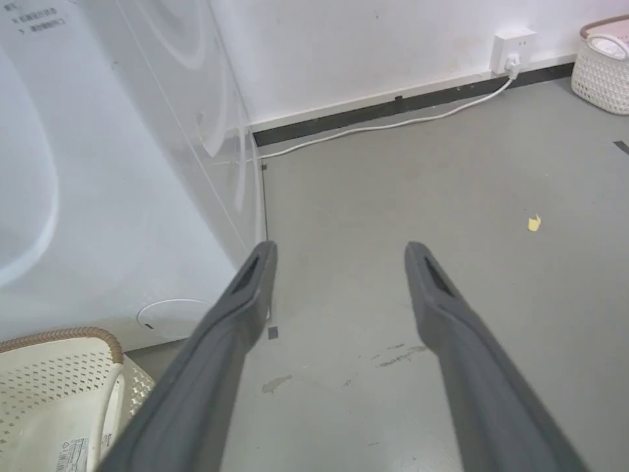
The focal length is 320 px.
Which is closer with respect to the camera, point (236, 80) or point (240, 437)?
point (240, 437)

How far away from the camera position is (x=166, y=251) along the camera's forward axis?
0.403 m

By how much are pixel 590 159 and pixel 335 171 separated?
0.581 metres

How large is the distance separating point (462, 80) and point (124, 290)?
884mm

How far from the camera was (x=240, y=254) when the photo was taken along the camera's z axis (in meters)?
0.472

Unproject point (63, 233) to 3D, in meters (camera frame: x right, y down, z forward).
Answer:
(-0.272, -0.002, 0.363)

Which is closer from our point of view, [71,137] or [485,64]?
[71,137]

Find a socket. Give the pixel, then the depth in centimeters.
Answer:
[513, 42], 81.7 centimeters

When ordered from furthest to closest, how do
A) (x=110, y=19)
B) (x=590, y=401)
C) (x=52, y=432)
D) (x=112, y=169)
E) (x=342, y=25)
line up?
(x=342, y=25)
(x=52, y=432)
(x=590, y=401)
(x=112, y=169)
(x=110, y=19)

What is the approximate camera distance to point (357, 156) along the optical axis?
807mm

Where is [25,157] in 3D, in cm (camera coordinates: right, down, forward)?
(-27.4, -7.5, 31.8)

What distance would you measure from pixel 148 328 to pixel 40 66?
365 mm

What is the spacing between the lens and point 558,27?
809 mm

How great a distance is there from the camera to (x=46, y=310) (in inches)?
17.19

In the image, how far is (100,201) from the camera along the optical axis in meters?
0.344

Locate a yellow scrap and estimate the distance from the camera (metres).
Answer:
(534, 223), 0.617 metres

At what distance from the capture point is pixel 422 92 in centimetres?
83.8

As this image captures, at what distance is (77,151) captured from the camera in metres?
0.306

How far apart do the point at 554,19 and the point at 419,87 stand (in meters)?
0.380

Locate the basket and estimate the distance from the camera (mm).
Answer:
(31, 340), 447 mm
